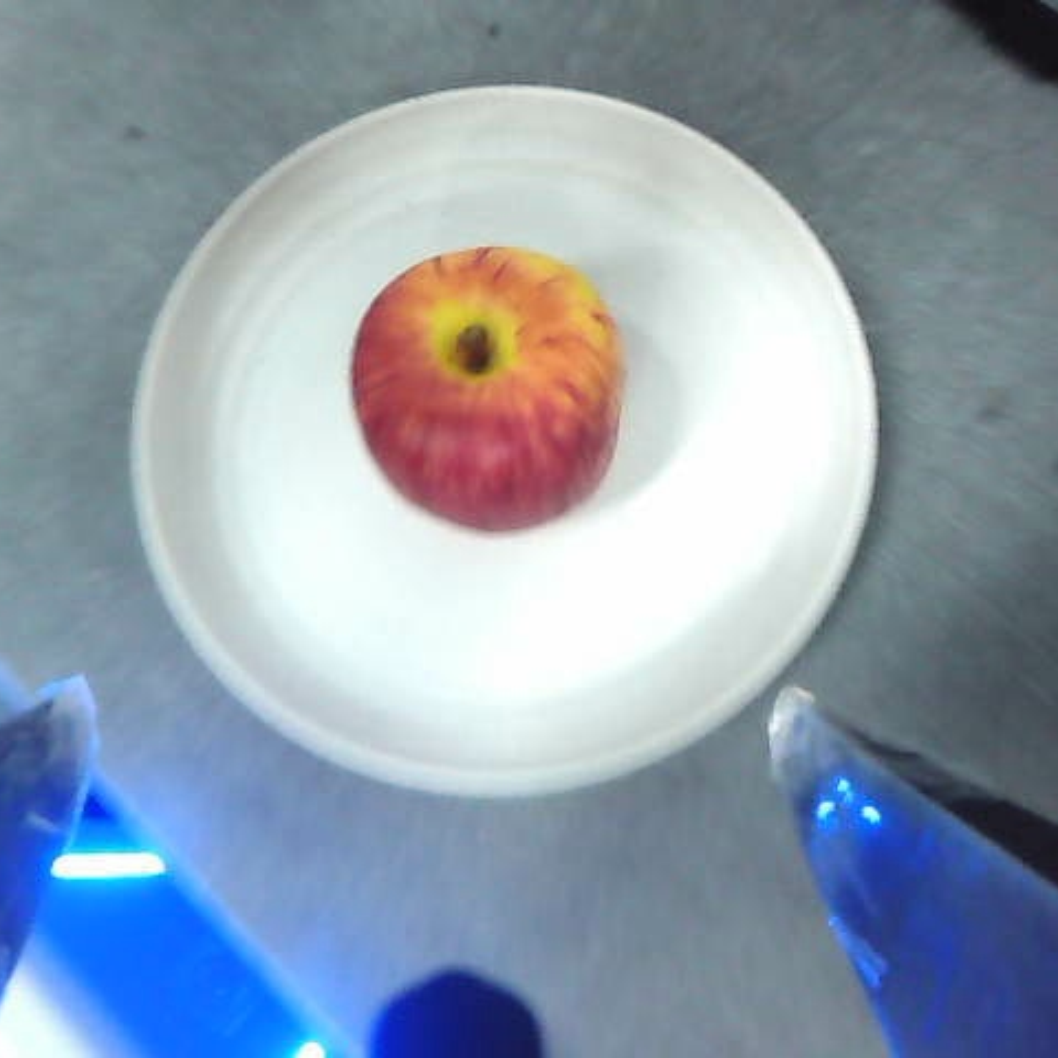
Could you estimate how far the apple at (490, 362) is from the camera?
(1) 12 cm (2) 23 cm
2
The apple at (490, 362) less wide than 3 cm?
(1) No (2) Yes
1
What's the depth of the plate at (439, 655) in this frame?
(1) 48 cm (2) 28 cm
2
